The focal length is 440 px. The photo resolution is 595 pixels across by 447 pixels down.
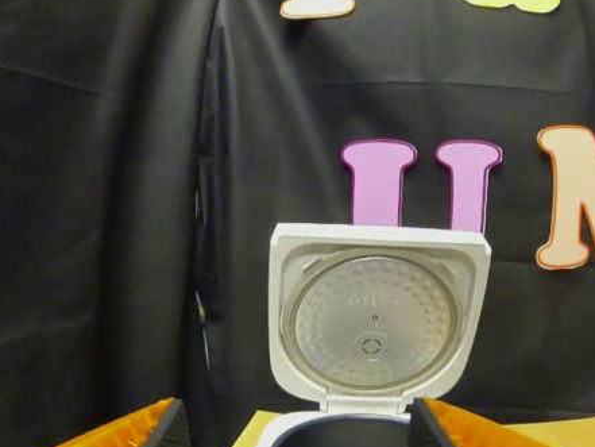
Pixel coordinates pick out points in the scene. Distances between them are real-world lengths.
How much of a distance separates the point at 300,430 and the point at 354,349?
0.125m

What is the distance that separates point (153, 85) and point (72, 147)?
0.257m

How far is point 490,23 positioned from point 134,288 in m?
0.906

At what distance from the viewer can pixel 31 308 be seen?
480 mm

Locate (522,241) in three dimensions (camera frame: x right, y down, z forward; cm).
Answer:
(41.3, 3.9, 71.4)

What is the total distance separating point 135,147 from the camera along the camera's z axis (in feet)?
2.310

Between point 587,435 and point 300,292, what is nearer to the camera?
point 300,292

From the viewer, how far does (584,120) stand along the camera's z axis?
2.212 feet

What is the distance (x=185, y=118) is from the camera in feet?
2.580

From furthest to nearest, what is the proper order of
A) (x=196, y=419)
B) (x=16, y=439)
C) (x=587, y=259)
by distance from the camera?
(x=196, y=419) → (x=587, y=259) → (x=16, y=439)

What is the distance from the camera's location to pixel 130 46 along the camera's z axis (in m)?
0.645

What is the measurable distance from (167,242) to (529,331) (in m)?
0.699

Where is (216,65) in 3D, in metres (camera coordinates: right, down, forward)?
(-0.174, -0.384, 0.856)

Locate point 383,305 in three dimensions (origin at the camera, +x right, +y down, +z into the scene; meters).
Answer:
(0.092, 0.100, 0.448)

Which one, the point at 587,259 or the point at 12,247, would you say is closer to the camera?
the point at 12,247

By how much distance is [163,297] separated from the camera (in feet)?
2.429

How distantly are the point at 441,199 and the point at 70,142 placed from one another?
2.105ft

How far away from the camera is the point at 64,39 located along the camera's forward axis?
0.494 metres

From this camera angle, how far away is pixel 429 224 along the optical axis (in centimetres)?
77.9

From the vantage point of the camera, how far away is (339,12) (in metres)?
0.865

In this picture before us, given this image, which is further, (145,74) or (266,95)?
(266,95)

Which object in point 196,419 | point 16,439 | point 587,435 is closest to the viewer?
point 16,439

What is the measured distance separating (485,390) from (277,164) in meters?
0.668
